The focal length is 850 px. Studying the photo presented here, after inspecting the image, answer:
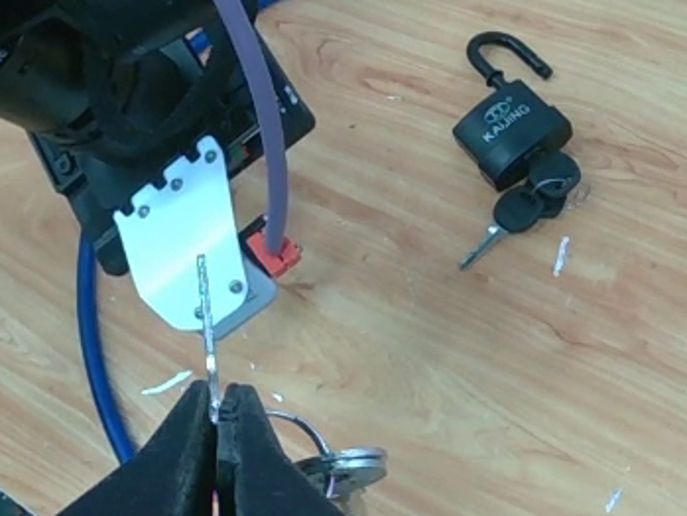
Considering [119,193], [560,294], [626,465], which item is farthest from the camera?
[560,294]

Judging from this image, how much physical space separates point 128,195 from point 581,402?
0.272 m

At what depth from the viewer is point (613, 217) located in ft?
1.713

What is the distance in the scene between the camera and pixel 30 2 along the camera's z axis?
0.272 meters

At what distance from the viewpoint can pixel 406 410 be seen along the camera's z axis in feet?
1.605

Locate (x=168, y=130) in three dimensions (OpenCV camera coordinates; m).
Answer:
(-0.076, -0.054, 0.360)

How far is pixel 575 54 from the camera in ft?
1.886

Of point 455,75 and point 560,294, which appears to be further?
point 455,75

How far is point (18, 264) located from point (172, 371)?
145 millimetres

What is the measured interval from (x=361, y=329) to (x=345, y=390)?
0.128 feet

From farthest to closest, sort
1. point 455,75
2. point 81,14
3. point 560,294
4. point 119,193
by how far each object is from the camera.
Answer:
point 455,75 > point 560,294 > point 119,193 > point 81,14

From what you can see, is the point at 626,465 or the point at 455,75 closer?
the point at 626,465

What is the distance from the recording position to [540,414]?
478 mm

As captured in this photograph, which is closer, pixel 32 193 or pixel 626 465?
pixel 626 465

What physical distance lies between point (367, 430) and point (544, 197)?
173 millimetres

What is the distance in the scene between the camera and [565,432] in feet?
1.549

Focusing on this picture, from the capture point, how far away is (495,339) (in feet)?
1.639

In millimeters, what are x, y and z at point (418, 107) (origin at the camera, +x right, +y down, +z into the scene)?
(48, -100, 576)

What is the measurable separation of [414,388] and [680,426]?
14.2cm

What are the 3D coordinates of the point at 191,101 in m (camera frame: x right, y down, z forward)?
(-0.066, -0.067, 0.362)

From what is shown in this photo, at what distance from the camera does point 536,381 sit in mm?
486

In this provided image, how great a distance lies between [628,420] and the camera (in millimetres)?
470

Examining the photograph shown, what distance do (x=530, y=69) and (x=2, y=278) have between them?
38.3cm
